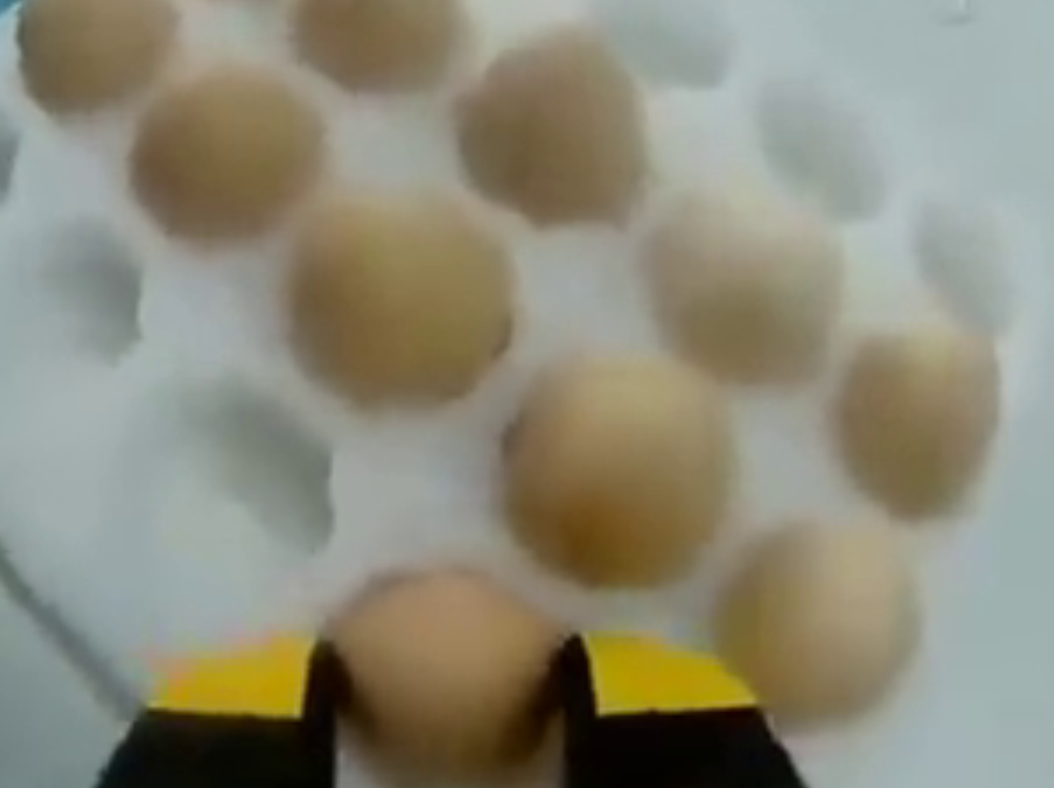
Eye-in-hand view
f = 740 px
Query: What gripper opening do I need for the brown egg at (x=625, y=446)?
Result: ~4.0 cm
